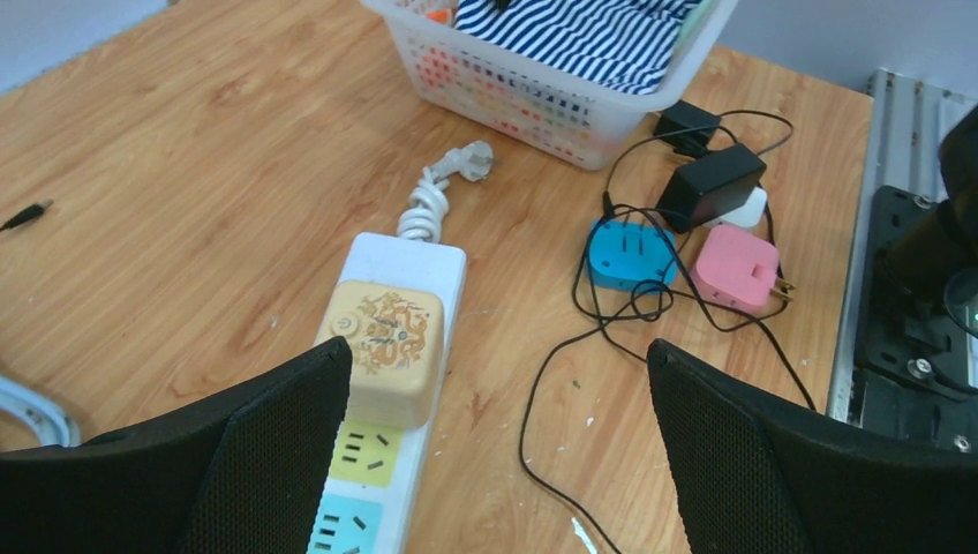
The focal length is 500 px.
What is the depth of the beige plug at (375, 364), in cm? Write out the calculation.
True size ≈ 7.1 cm
Edges: (366, 422), (389, 286)
Size in pixels = √((389 - 366)² + (422 - 286)²) = 138 px
Depth = focal length × true size / size in pixels = 500 × 7.1 / 138 = 25.7 cm
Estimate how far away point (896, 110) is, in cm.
52.5
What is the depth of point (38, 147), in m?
0.40
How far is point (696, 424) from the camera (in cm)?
11.0
